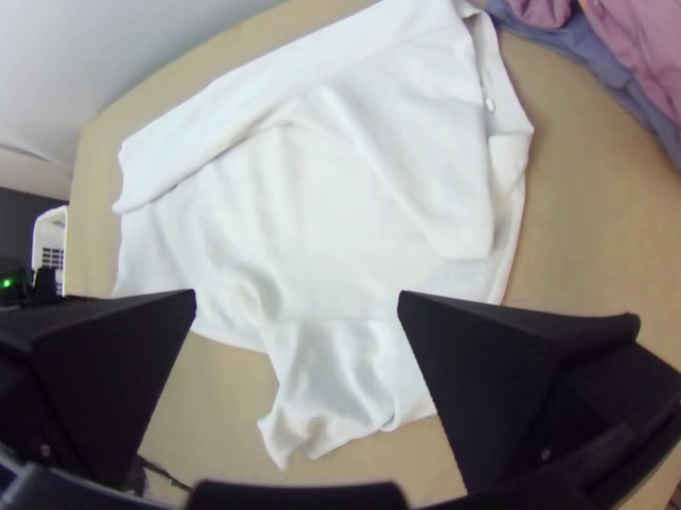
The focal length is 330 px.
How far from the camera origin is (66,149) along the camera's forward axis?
744mm

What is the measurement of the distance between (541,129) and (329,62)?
237 mm

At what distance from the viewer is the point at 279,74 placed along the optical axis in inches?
13.70

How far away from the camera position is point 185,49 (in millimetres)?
474

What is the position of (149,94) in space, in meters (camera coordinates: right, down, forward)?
(-0.360, -0.302, 0.486)

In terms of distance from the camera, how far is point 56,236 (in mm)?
842

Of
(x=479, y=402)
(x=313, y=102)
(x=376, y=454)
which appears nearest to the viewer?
(x=479, y=402)

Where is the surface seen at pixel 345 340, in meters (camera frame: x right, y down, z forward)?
(0.006, 0.080, 0.296)

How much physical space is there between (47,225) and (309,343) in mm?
1125

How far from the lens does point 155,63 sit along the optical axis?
1.611ft

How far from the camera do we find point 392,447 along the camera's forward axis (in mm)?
284

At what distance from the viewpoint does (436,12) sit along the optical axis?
25.2cm

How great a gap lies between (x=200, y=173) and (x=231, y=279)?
15.4 cm

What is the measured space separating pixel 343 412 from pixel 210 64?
508 mm

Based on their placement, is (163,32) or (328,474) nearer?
(328,474)

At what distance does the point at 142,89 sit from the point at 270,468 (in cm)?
70.2

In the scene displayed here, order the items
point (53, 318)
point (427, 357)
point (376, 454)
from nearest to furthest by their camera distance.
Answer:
point (53, 318), point (427, 357), point (376, 454)

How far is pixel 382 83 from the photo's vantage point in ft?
0.954

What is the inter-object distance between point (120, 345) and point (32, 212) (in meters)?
1.813

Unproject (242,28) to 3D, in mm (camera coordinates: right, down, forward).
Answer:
(-144, -350, 397)

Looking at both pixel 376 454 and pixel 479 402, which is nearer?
pixel 479 402

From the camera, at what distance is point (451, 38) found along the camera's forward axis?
0.834 feet

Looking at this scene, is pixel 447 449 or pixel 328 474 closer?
pixel 447 449
